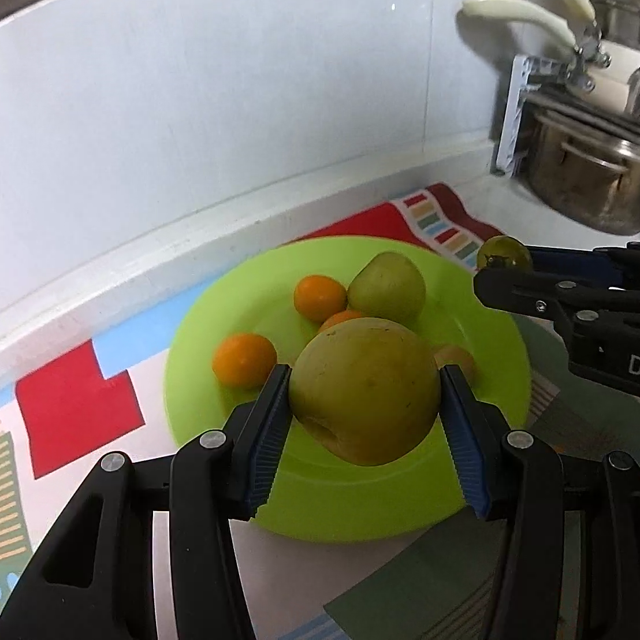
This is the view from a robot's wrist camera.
the big yellow-green fruit at (364, 385) - width (mm) = 45
the big yellow-green fruit at (364, 385) distance to camera (mm) = 93
